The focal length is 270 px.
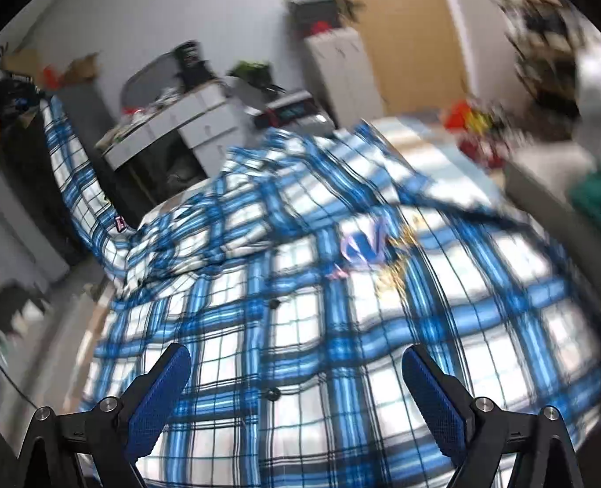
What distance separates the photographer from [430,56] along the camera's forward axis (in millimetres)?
1516

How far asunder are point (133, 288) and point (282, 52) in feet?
6.039

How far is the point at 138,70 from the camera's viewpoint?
4.849 ft

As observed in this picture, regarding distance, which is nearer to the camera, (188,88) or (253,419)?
(253,419)

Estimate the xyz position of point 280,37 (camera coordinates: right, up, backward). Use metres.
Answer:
(-0.132, 1.446, -1.483)

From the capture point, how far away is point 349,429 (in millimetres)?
149

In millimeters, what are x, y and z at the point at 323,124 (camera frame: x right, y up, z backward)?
(113, 591, -1249)

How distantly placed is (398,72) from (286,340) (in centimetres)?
209.9

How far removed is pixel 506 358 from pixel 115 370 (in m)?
0.427

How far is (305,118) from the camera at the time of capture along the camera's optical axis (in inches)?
49.51

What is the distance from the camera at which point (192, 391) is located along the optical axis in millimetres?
215

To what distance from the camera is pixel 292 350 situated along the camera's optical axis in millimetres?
219

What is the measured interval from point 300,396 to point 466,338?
136 millimetres

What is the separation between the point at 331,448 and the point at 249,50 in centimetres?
207.9

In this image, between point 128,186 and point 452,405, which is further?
point 128,186

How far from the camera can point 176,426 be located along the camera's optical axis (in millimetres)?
187

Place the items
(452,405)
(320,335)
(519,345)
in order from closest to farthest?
(452,405)
(519,345)
(320,335)

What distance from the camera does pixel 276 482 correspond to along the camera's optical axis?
0.131 m

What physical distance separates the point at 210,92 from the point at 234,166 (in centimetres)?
114.9

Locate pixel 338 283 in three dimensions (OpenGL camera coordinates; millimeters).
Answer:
(38, -38, -261)

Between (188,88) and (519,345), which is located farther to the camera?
(188,88)

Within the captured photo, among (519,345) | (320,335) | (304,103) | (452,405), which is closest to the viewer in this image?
(452,405)

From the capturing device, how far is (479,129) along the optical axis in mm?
1197
